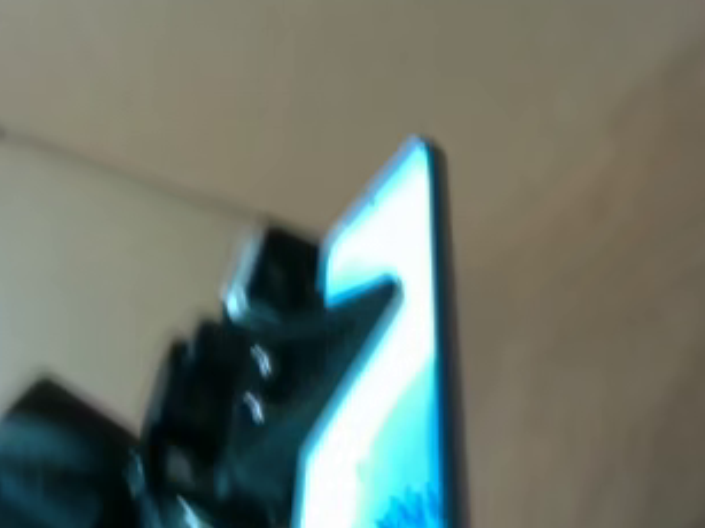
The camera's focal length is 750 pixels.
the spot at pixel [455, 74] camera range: 60.5 centimeters.
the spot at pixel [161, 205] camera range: 98.0 centimeters.
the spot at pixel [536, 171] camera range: 69.0 centimeters.
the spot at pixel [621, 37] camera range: 51.9 centimeters.
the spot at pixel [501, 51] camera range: 56.6 centimeters.
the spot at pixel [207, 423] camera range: 26.7 centimeters.
